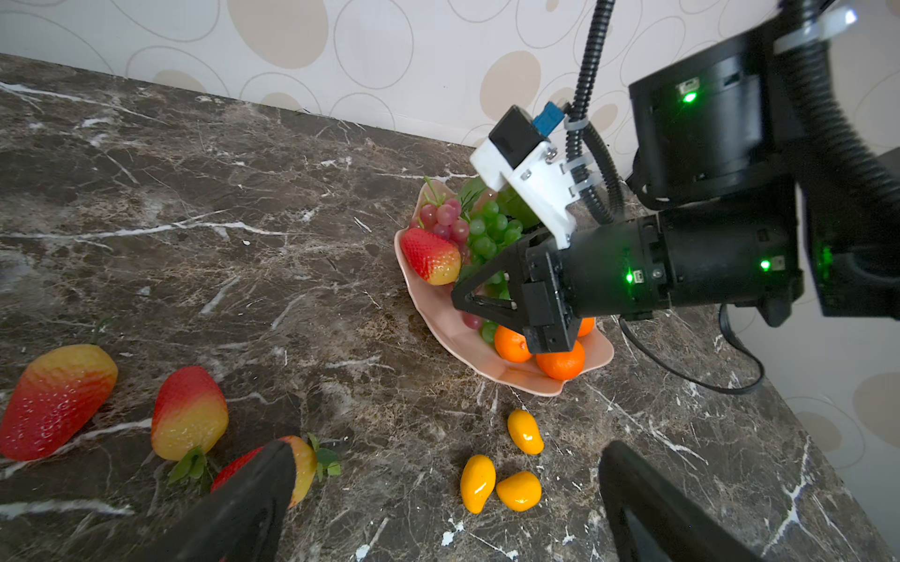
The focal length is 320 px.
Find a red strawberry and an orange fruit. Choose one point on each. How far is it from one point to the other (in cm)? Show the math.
Red strawberry: at (432, 254), depth ≈ 26.5 cm
Orange fruit: at (560, 366), depth ≈ 28.4 cm
Difference in the image plane ≈ 14.7 cm
Depth difference = 28.4 - 26.5 = 1.9 cm
Distance = √(difference in the image plane² + depth difference²) = √(14.7² + 1.9²) = 14.8 cm
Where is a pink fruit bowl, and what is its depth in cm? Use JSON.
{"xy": [436, 305], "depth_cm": 30.9}
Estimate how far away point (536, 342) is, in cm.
20.4
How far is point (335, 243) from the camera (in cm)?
34.4
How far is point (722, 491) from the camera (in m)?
0.36
